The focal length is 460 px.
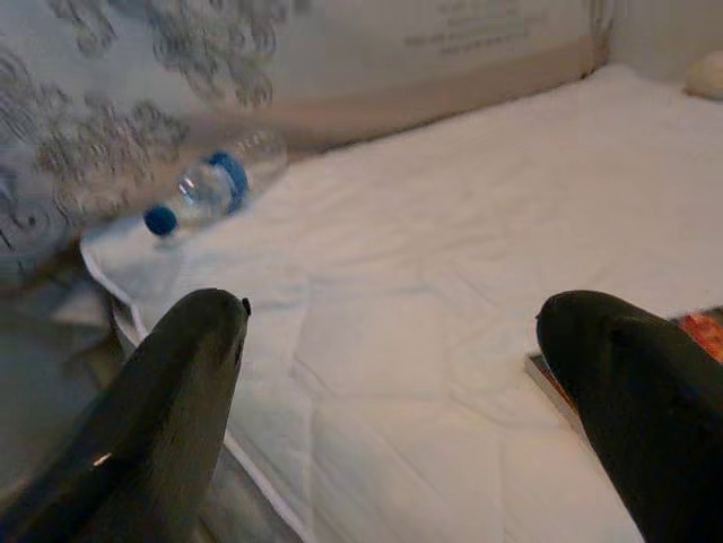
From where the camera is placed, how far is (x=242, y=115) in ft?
1.922

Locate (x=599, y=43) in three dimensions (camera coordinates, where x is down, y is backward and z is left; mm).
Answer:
(-542, -1094, -565)

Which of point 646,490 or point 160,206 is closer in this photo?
point 646,490

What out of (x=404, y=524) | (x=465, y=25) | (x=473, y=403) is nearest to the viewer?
(x=404, y=524)

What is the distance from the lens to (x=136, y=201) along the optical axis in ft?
1.646

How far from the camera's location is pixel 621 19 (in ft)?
3.625

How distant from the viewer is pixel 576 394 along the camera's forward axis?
0.089m

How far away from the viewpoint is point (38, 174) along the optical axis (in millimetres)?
444

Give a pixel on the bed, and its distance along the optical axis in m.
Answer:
(475,259), 0.446 m

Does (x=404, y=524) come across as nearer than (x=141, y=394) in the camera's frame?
No

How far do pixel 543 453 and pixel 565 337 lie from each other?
0.726ft

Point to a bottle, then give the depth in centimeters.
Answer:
(209, 187), 48.2 centimeters

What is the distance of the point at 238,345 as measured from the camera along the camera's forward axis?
98 mm

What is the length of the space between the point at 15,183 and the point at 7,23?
0.483 feet

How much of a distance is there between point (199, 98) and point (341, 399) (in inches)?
16.44

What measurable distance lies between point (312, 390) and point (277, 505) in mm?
83

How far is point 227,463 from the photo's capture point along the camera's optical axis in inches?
15.28

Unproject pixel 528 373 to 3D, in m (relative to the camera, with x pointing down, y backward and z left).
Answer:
(0.074, -0.325, -0.116)

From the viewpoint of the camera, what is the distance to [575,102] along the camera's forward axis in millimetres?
891
